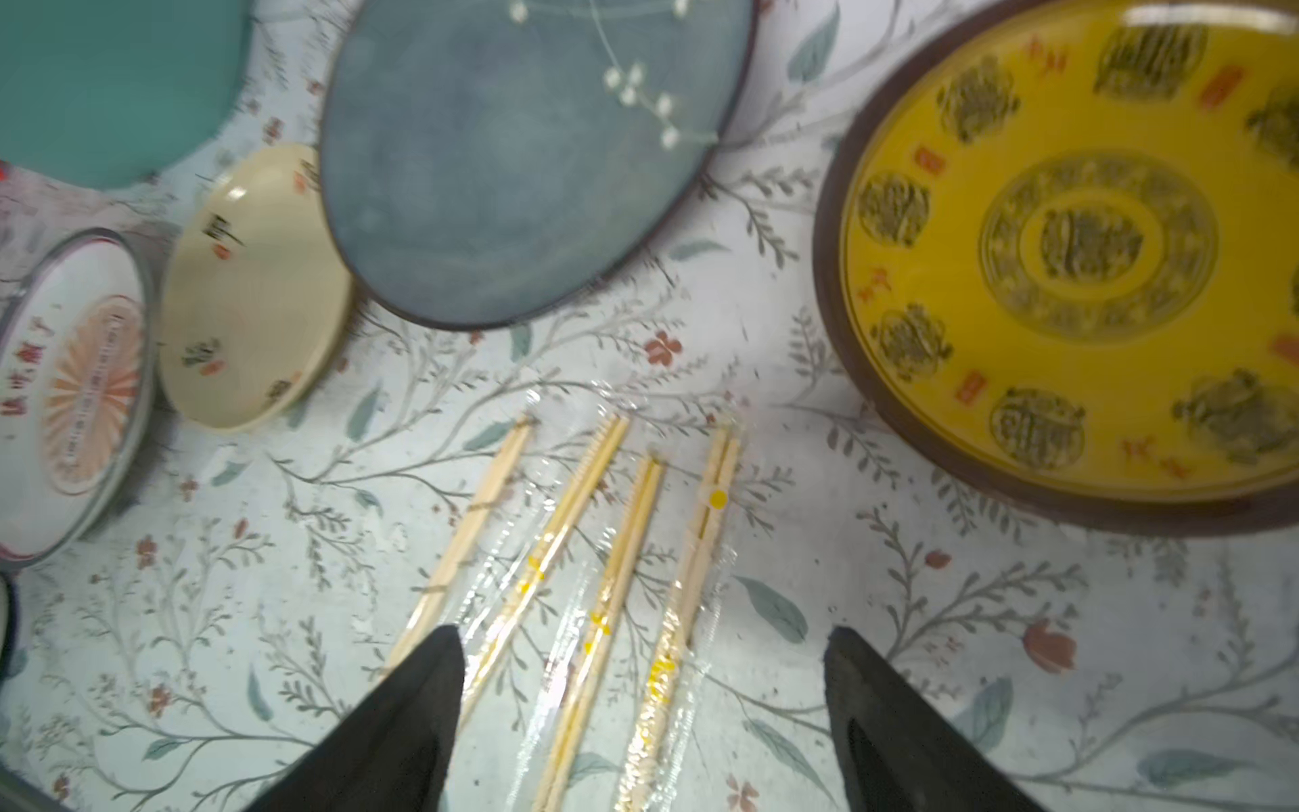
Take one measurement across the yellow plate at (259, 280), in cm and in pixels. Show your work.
True size ~ 15.1 cm
Edges: (229, 431), (288, 145)
Size in pixels = sqrt((288 - 229)**2 + (431 - 145)**2) = 292 px
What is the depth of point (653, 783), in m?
0.16
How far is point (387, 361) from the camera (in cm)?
22.7
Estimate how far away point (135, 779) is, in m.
0.24
